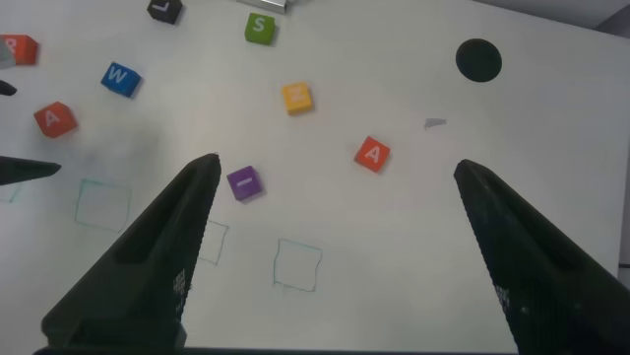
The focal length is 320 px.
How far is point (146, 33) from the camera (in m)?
0.390
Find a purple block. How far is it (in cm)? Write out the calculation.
Position in the image: (246, 186)
Edge pixels: (239, 170), (250, 196)
Span in the image = sqrt((250 - 239)**2 + (196 - 170)**2) = 28 px
True span ~ 3.2 cm
Distance = focal length * true span / span in the image = 320 * 3.2 / 28 = 36.6 cm
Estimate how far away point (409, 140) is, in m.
0.383
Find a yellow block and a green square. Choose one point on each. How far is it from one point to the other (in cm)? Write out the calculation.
Yellow block: pixel (298, 102), depth ~ 36.7 cm
Green square: pixel (261, 24), depth ~ 37.9 cm
Difference across the image ~ 10.6 cm
Depth difference = 37.9 - 36.7 = 1.2 cm
Total distance = sqrt(difference across the image**2 + depth difference**2) = sqrt(10.6**2 + 1.2**2) = 10.7 cm
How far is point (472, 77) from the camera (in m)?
0.398
